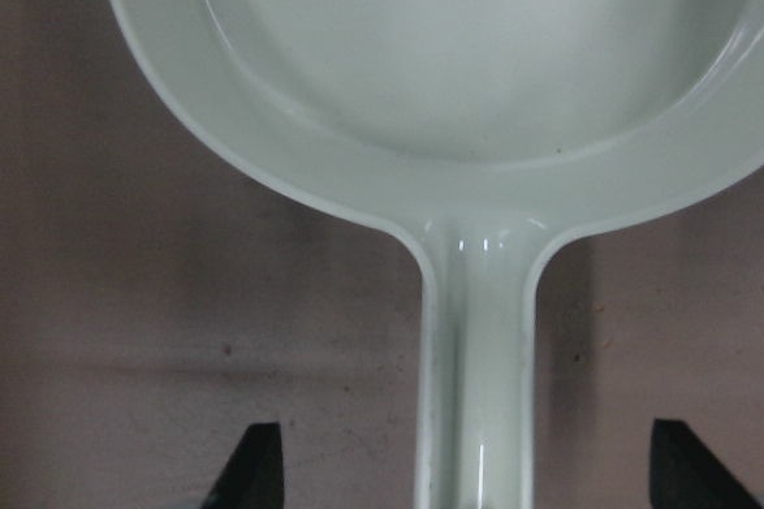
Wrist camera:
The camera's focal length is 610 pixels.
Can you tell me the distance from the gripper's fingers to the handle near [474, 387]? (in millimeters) 13 mm
